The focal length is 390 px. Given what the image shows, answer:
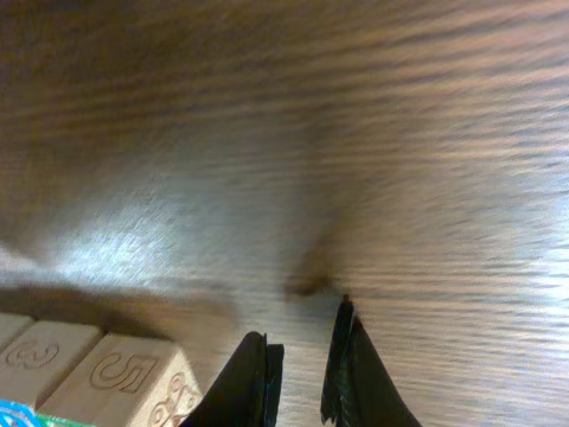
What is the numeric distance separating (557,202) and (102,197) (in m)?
0.102

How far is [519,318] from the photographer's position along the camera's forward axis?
0.082 meters

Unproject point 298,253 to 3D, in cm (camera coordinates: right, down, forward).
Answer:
(0.3, 0.9, 9.1)

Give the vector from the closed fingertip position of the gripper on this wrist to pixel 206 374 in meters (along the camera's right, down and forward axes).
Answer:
(-0.024, 0.018, 0.030)

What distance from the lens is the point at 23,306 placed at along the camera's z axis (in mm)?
138

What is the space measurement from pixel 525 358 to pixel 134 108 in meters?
0.104

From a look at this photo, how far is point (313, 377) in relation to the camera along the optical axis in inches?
2.63

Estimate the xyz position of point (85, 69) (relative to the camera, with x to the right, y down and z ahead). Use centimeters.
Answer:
(-4.3, -3.2, 8.3)

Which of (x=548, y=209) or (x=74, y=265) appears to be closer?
(x=548, y=209)

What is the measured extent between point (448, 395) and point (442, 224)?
51 millimetres

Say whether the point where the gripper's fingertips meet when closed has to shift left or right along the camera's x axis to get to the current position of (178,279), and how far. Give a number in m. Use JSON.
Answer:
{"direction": "left", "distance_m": 0.028}

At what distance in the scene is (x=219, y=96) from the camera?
77 mm

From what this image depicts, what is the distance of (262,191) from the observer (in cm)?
8.5

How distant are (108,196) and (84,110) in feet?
0.073

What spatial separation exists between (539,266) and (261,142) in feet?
0.199

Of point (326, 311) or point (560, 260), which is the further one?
point (326, 311)

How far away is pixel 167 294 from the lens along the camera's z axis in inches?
4.39

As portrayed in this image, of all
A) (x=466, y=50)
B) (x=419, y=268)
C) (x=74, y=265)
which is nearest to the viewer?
(x=466, y=50)

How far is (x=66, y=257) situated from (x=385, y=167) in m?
0.099

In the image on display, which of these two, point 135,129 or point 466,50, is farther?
point 135,129

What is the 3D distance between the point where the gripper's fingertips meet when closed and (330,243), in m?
0.031

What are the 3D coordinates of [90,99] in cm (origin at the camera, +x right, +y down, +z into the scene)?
(-4.4, -2.6, 8.6)

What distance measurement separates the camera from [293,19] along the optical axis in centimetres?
6.7

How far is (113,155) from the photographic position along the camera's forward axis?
0.092 metres

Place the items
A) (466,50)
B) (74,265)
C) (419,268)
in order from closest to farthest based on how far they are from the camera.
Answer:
(466,50) → (419,268) → (74,265)

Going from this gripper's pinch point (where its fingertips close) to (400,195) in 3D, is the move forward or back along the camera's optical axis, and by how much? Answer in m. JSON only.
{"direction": "back", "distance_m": 0.018}

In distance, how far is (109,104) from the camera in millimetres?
86
